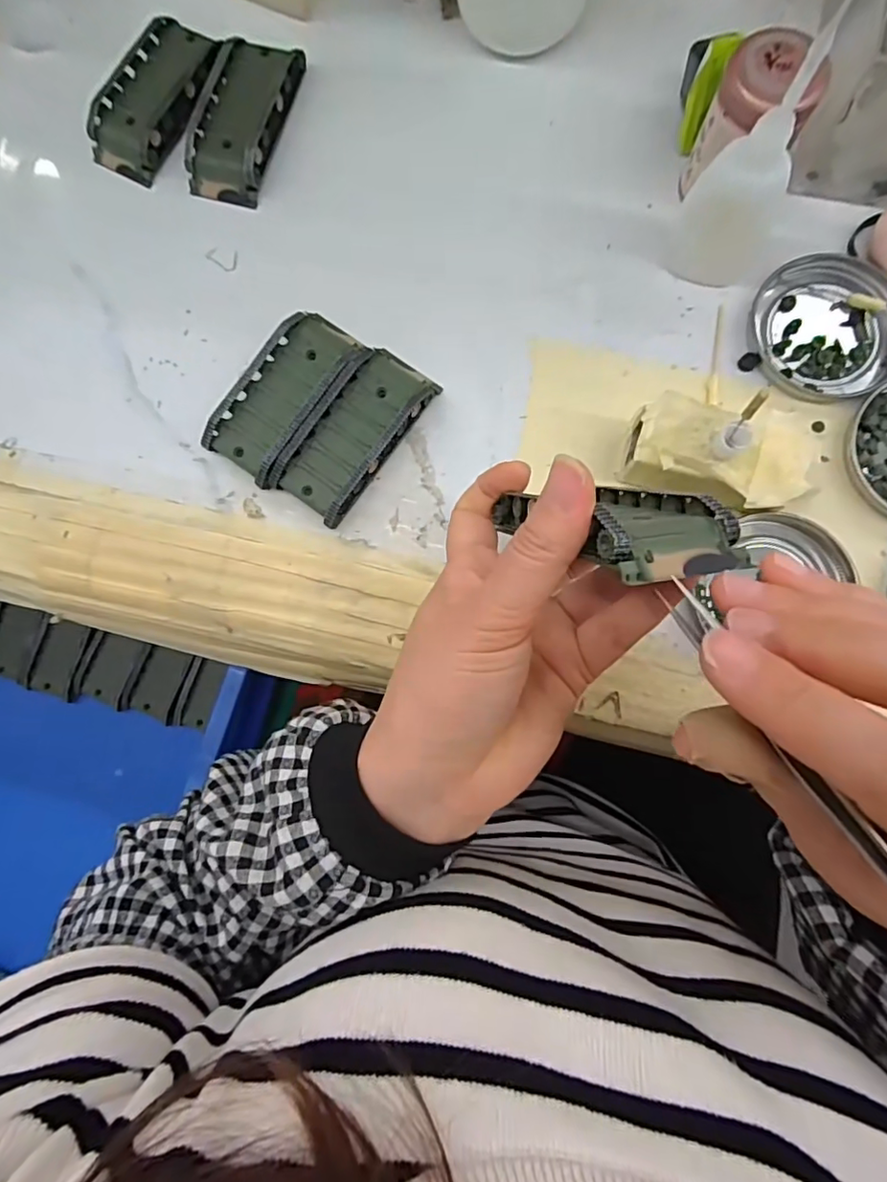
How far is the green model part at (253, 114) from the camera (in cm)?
32.3
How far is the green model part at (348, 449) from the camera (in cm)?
29.6
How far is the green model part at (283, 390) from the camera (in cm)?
30.2
